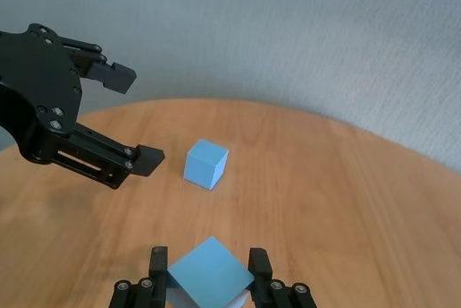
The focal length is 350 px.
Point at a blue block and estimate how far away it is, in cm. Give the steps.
Position in the image: (206, 158)
Endpoints: (196, 184), (213, 143)
Apparent size = sqrt((213 - 196)**2 + (184 - 143)**2) = 44 px
Real size ~ 4.2 cm
Distance = focal length * real size / apparent size = 350 * 4.2 / 44 = 33.4 cm
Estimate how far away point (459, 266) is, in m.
0.30
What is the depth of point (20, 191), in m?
0.30
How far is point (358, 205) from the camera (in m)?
0.35
